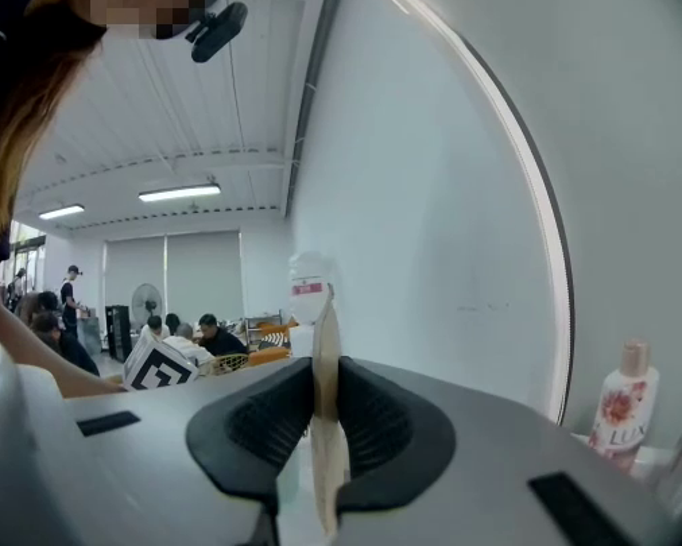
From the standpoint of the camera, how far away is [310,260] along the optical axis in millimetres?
1403

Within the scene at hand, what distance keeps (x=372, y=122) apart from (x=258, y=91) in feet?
5.83

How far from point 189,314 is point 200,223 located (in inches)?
90.14

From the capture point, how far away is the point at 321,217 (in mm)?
1632

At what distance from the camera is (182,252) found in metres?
4.16

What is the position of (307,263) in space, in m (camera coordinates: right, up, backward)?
(-0.228, 0.064, -1.397)

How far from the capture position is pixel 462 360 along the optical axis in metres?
0.41

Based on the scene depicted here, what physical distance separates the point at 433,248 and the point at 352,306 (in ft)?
2.19

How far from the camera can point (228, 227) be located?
442.7 centimetres

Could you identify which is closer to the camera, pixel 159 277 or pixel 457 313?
pixel 457 313

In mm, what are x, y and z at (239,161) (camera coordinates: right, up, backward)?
(-1455, 1607, -2463)

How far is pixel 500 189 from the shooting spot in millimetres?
302

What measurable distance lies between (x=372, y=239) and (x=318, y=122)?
1389 millimetres

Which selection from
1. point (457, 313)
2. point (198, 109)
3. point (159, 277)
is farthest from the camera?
point (159, 277)

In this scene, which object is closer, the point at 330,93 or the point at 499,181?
the point at 499,181

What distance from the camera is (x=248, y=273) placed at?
4560mm

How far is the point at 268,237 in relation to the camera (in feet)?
15.45
